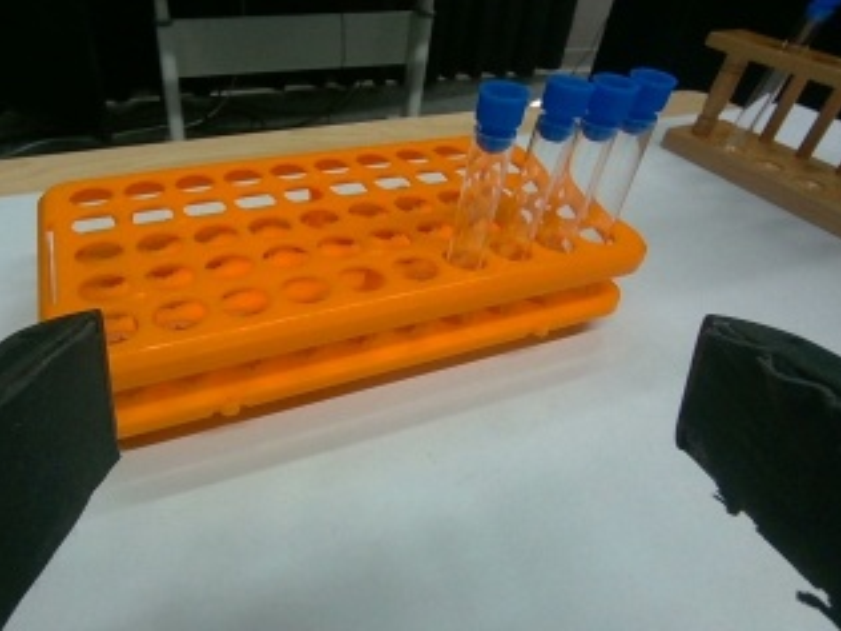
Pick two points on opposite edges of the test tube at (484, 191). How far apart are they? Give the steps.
Physical size ~ 6.8 cm
Edge pixels: (470, 266), (506, 81)
Size in the image = sqrt((506 - 470)**2 + (266 - 81)**2) = 188 px
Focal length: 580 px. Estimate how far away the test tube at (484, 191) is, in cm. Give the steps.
Distance from the camera = focal length * physical size / size in the image = 580 * 6.8 / 188 = 21.0 cm
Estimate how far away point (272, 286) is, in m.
0.212
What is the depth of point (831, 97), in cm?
39.2
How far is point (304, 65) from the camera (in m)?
1.714
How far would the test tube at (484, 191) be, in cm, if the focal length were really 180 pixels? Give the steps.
Distance from the camera = focal length * physical size / size in the image = 180 * 6.8 / 188 = 6.5 cm
